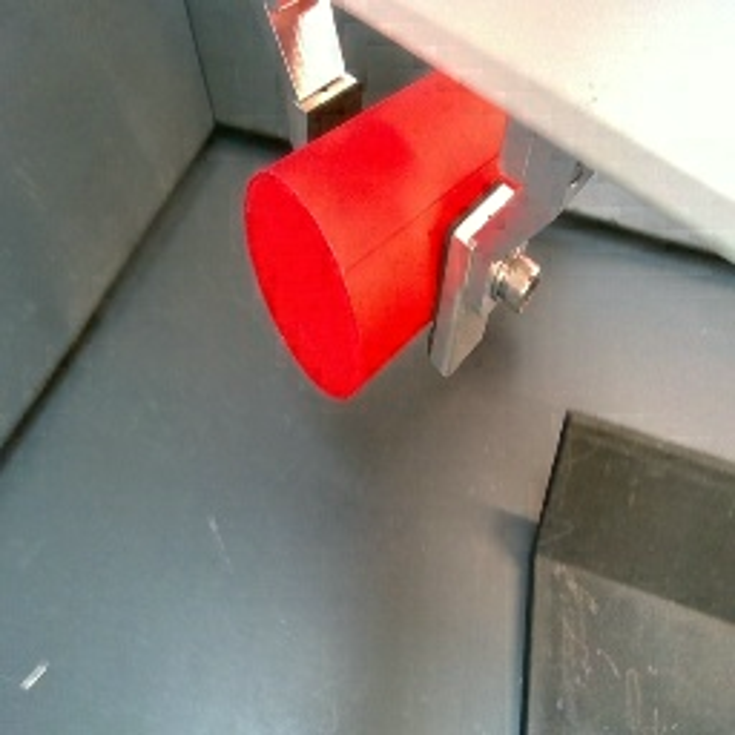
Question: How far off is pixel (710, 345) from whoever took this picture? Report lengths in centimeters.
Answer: Looks like 21.6 cm.

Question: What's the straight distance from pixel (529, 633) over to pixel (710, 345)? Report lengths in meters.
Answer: About 0.151 m apart.

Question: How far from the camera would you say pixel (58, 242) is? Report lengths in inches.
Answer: It's about 7.9 in away.

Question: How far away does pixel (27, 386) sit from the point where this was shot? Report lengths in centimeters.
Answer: 18.5 cm, roughly.

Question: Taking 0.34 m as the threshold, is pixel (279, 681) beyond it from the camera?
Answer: no

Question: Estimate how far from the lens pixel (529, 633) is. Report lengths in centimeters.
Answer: Somewhere near 15.2 cm.

